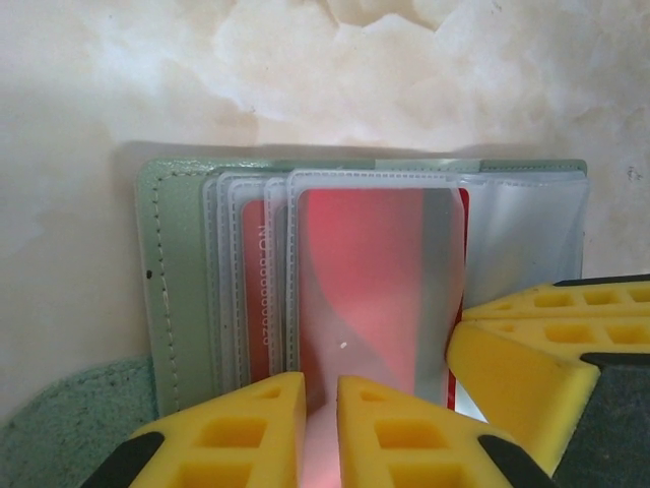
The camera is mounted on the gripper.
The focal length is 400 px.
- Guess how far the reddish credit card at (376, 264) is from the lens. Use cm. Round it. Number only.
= 10
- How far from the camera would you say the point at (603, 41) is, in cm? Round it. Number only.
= 16
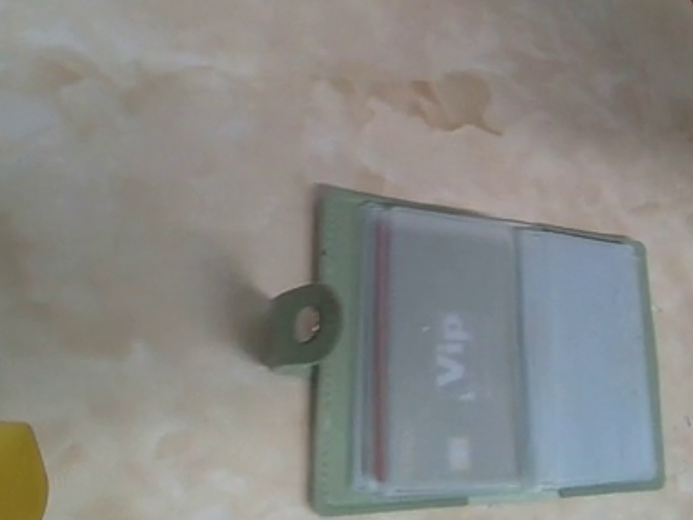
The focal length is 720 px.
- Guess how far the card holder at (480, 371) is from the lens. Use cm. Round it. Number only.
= 26
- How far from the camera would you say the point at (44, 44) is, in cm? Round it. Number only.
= 21
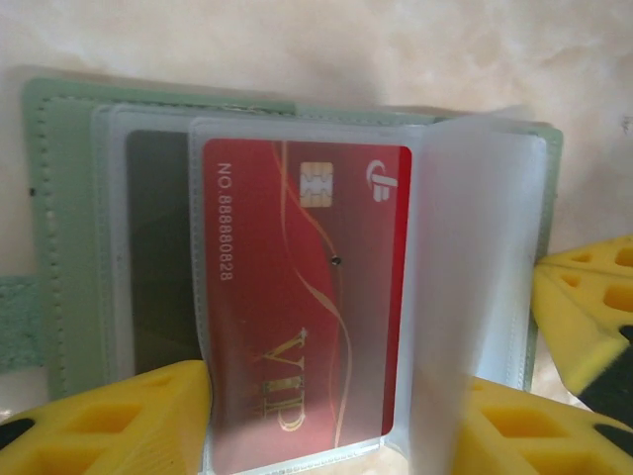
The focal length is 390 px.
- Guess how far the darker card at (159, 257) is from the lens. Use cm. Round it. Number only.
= 9
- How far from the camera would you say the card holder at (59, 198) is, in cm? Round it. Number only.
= 8
